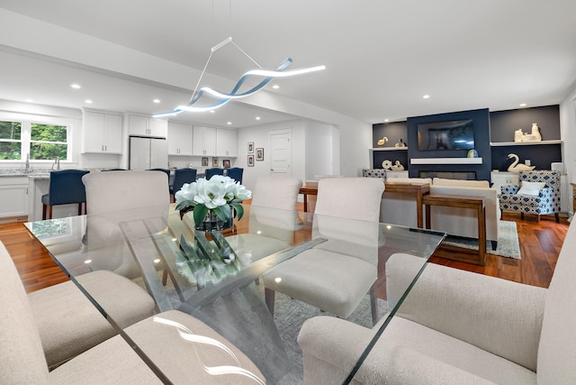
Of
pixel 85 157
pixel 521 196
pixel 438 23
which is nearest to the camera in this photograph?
pixel 438 23

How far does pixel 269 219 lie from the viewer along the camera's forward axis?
2.11 metres

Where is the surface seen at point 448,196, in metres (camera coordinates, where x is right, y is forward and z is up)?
(1.83, 2.94, -0.04)

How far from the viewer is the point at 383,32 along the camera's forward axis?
2.70 metres

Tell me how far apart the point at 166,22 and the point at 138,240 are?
6.92 ft

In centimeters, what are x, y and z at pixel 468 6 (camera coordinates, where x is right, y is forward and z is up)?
(160, 229, 165)

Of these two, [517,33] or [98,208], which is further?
[517,33]

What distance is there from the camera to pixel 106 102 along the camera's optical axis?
16.6ft

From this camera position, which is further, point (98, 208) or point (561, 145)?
point (561, 145)

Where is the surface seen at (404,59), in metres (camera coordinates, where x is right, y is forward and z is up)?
(1.50, 3.32, 1.72)

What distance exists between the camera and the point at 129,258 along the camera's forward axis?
53.9 inches

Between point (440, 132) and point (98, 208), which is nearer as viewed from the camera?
point (98, 208)

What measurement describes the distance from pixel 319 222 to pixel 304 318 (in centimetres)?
75

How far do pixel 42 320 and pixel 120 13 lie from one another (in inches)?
101

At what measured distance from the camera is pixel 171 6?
221 cm

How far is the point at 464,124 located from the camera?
20.4 feet

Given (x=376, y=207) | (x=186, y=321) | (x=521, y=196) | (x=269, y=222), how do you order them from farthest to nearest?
(x=521, y=196), (x=269, y=222), (x=376, y=207), (x=186, y=321)

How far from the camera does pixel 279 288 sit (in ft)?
4.05

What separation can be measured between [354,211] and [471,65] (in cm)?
327

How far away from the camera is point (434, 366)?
56 cm

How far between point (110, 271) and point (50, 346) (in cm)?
46

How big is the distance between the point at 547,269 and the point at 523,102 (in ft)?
15.1

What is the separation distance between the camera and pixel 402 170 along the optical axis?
24.9ft
